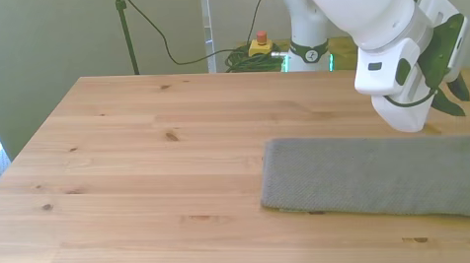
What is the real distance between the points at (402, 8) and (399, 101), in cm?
11.4
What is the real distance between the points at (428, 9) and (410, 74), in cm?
10.4
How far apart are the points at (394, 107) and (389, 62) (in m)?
0.06
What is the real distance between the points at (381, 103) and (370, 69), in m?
0.05
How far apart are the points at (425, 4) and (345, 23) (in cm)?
14.7
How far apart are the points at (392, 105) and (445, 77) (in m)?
0.14
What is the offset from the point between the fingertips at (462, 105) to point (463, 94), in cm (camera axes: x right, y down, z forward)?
-0.6, -1.8, -1.3
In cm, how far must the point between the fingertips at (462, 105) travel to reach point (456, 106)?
3.6
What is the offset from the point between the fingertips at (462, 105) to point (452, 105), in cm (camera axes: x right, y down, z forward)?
-3.2, 0.0, -3.3
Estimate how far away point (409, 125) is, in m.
0.51
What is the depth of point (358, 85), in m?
0.51
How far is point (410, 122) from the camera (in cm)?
50.6
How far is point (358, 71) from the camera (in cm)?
52.0
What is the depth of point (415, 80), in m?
0.52
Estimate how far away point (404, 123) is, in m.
0.51
